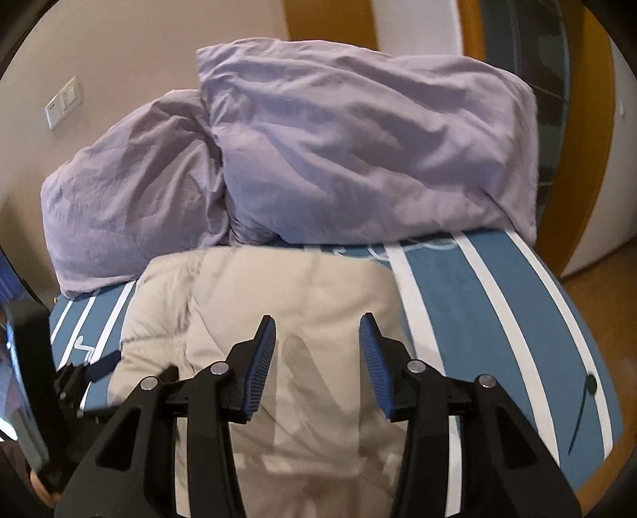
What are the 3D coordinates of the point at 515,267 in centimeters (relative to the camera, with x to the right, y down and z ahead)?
(32.0, 1.5, 30.5)

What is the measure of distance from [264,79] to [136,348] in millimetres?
367

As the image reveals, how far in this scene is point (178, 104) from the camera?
0.310 meters

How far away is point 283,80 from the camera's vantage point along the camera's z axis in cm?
27.4

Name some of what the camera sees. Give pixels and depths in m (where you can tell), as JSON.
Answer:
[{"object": "jacket", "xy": [279, 287]}, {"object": "striped blue sheet", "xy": [498, 303], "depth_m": 0.267}]

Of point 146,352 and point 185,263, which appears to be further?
point 185,263

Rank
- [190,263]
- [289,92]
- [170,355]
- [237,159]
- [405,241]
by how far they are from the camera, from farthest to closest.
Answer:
1. [405,241]
2. [237,159]
3. [289,92]
4. [190,263]
5. [170,355]

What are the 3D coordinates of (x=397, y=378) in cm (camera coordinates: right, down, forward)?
(2.6, 3.9, 7.1)

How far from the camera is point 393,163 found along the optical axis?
326mm

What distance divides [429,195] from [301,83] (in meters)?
0.253

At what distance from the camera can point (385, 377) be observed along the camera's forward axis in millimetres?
72

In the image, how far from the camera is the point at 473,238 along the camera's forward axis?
37.0 centimetres

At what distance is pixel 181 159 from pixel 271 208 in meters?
0.196

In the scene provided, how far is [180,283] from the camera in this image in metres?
0.194

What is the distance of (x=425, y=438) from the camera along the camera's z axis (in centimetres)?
4.5

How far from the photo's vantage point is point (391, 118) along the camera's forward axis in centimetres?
28.6

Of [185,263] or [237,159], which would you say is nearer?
[185,263]

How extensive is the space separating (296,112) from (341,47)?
0.474 ft
